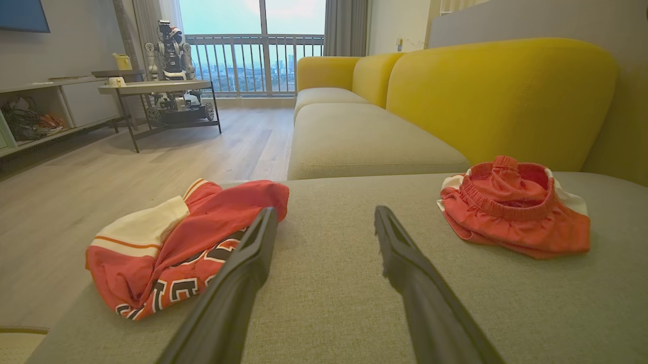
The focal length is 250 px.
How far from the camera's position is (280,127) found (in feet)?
8.466

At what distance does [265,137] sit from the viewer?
224.6cm

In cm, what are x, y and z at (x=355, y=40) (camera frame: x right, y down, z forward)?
(42.8, -214.4, 343.9)

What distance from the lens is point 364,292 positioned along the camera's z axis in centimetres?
25.9

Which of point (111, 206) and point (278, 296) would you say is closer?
point (278, 296)

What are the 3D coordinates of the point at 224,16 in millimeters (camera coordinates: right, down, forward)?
(-1450, -2526, 3465)

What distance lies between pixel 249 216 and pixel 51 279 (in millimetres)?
948

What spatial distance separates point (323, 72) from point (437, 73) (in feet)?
6.619

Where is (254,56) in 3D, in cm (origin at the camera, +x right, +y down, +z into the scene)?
(-105.6, -205.0, 369.0)

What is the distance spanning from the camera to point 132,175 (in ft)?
4.809

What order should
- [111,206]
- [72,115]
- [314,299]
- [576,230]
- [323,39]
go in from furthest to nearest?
[323,39] > [72,115] > [111,206] > [576,230] > [314,299]

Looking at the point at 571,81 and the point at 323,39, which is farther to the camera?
the point at 323,39

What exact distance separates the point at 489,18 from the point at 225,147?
1857 mm

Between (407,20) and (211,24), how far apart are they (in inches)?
115.00

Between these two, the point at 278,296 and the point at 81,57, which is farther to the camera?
the point at 81,57

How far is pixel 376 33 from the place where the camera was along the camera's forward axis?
2.903 m

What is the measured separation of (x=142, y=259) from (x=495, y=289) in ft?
1.240

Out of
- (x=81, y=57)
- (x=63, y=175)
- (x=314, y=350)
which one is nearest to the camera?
(x=314, y=350)

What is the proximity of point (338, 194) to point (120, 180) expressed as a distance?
1.563m

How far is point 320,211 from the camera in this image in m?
0.395

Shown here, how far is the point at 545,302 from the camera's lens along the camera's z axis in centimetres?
24.7

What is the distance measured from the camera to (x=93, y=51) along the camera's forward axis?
2395 millimetres

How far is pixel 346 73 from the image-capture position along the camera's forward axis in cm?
276.9
